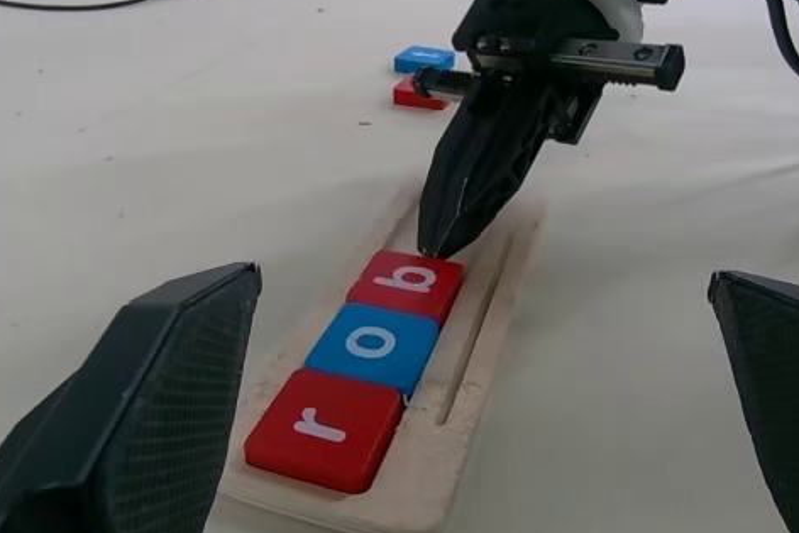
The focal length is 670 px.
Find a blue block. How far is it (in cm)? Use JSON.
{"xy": [378, 346], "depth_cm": 20.3}
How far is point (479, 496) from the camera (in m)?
0.17
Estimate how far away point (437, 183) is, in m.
0.24
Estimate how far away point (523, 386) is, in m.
0.20
